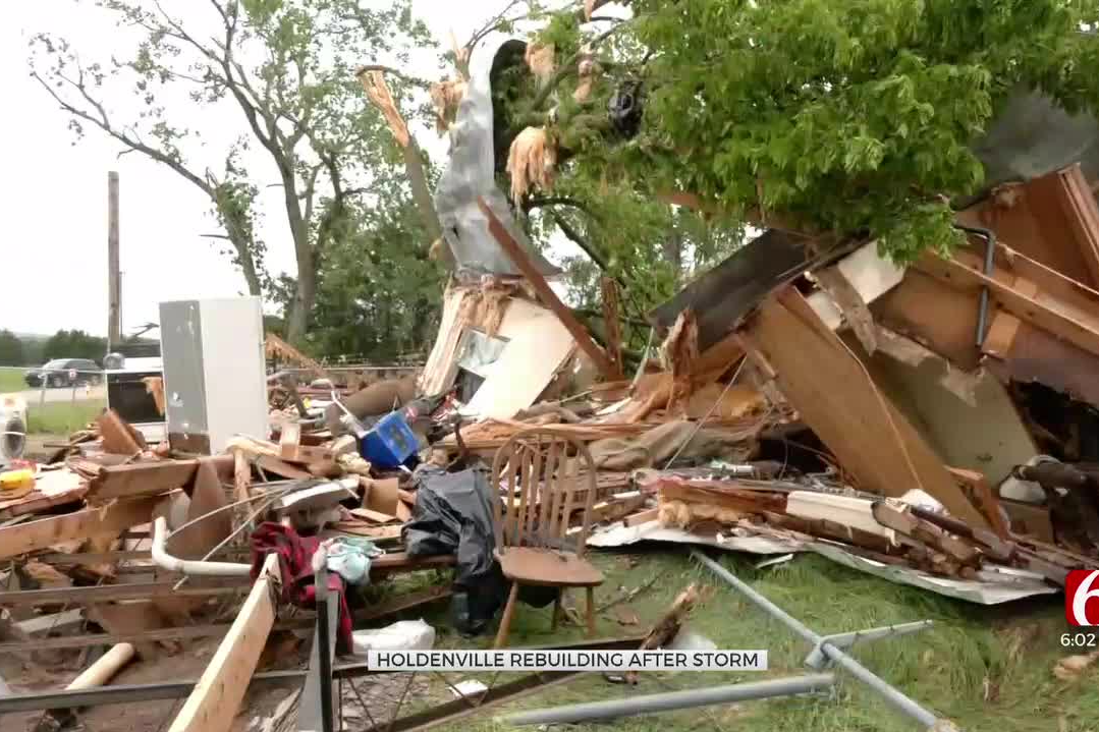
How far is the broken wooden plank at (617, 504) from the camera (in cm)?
607.4
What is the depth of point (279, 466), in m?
5.69
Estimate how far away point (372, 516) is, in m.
5.55
